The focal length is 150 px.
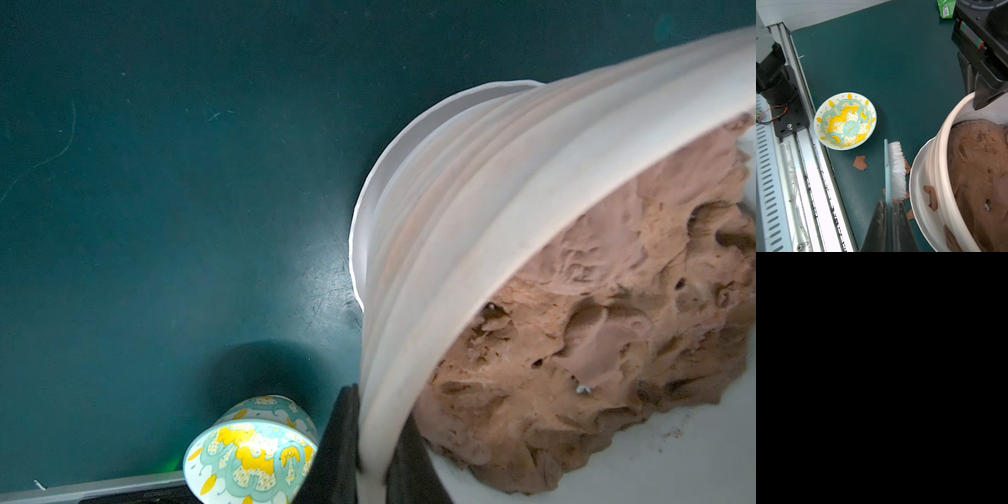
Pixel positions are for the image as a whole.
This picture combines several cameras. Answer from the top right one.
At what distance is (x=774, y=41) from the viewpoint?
269mm

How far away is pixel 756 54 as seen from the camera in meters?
0.240

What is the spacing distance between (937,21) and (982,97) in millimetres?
498

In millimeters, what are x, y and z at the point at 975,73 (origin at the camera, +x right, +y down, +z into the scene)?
(102, -53, 164)

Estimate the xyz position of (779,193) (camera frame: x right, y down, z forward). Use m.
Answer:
(-0.202, 0.125, 0.300)

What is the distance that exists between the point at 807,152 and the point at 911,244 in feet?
1.080

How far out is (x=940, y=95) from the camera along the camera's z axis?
15.59 inches

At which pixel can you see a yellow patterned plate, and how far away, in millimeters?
(845,121), 361 millimeters

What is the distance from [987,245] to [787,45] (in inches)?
25.23

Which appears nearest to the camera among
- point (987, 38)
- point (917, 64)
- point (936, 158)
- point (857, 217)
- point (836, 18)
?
point (987, 38)

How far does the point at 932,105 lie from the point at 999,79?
261 millimetres

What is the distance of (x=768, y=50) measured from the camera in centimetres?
25.9

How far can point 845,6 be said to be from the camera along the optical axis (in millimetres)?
562

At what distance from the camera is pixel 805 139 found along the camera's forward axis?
35.1 centimetres

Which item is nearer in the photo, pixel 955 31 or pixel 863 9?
pixel 955 31

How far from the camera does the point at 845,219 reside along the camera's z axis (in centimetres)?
28.0

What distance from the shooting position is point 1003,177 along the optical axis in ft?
0.616

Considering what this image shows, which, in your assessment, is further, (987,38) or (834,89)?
(834,89)

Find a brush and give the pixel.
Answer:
[897, 169]
